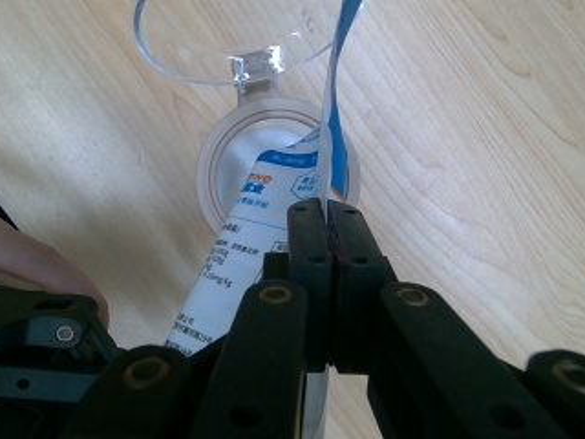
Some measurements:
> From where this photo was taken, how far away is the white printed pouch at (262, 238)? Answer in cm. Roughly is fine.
Roughly 15 cm.
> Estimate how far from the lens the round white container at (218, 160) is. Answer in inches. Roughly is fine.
Approximately 7 in.
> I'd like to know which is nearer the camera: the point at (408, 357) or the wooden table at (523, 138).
The point at (408, 357) is the nearer one.
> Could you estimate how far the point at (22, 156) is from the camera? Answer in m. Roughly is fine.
The point at (22, 156) sits about 0.26 m away.
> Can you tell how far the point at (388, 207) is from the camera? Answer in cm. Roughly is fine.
Somewhere near 29 cm.
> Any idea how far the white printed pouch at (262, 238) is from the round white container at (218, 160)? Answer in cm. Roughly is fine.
About 6 cm apart.
